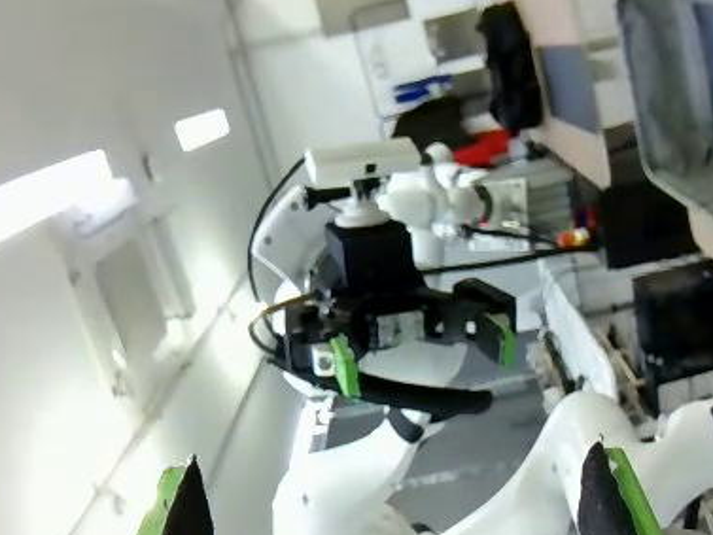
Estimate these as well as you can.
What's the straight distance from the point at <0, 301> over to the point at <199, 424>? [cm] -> Looks like 140.0 cm.
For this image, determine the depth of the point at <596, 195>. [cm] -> The depth is 181.9 cm.
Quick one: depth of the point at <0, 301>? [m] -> The depth is 2.024 m.
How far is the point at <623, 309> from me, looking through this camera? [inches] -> About 110.5 in from the camera.
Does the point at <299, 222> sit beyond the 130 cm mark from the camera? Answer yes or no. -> no
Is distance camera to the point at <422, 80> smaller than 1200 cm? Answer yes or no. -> yes
